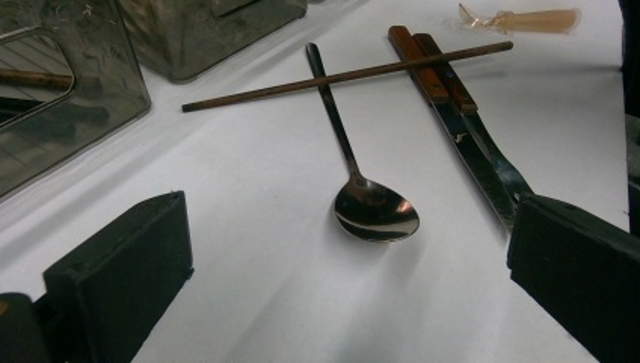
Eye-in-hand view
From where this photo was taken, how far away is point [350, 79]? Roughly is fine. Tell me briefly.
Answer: Looks like 233 mm.
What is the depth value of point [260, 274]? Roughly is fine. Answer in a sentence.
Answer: Point [260, 274] sits about 140 mm away.
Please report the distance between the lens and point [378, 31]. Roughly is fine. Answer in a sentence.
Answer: It's roughly 292 mm from the lens.
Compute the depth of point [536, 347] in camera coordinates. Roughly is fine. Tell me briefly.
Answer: Close to 132 mm.
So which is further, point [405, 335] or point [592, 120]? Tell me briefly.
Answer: Probably point [592, 120].
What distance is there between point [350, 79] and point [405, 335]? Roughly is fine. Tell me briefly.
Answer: About 169 mm, straight-line.
